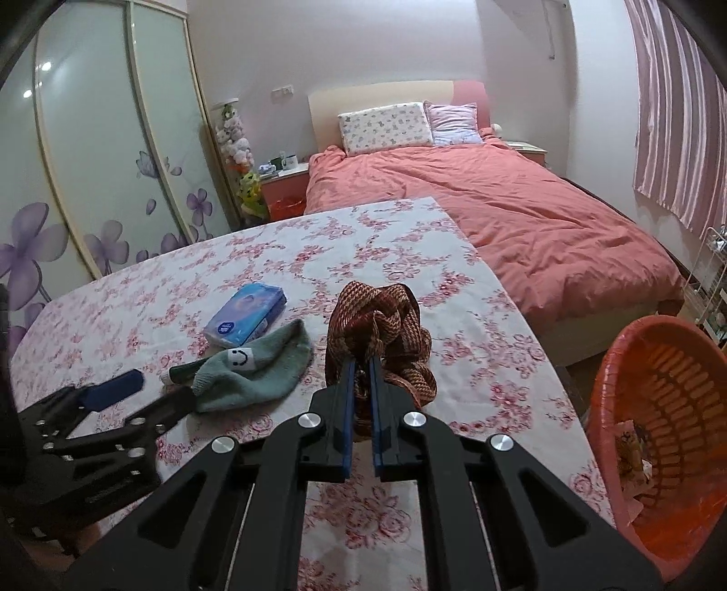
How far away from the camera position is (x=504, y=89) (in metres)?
1.757

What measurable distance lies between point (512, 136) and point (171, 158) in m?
2.765

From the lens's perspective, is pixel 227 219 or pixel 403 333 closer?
pixel 403 333

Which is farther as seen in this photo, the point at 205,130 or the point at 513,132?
the point at 513,132

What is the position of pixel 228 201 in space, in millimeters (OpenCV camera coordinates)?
(-1174, -819, 2125)

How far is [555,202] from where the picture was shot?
37.44 inches

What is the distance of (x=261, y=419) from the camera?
172 millimetres

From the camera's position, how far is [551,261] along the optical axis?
0.640 metres

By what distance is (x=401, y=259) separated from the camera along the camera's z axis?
0.296m

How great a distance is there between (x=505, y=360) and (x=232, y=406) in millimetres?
195

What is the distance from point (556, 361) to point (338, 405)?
2.744 feet

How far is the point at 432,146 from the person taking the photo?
1.805 m

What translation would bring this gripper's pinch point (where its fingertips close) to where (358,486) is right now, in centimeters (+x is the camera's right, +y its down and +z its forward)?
(-0.5, 7.1, 0.3)

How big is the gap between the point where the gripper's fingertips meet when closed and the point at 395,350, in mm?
18

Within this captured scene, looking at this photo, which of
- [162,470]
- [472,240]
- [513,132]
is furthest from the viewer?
[513,132]

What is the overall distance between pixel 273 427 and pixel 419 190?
1169 millimetres

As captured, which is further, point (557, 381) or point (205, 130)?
point (205, 130)

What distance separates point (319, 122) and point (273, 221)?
858mm

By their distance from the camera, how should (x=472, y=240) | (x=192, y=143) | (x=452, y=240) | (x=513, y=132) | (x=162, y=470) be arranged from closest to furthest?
(x=162, y=470), (x=452, y=240), (x=472, y=240), (x=192, y=143), (x=513, y=132)

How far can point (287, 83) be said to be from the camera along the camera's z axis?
5.471ft

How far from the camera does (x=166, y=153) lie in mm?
1239

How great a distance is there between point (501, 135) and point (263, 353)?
2624 millimetres

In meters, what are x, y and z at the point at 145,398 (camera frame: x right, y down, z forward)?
(-0.203, 0.095, 0.188)

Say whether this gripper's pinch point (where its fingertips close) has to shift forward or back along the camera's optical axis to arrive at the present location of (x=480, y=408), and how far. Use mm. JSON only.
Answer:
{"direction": "forward", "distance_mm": 29}

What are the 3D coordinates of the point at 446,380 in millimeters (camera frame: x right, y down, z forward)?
(55, 57, 180)

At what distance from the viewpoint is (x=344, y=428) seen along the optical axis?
0.239 ft

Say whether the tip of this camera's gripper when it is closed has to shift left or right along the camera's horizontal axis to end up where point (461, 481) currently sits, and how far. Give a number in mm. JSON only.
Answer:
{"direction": "right", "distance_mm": 21}
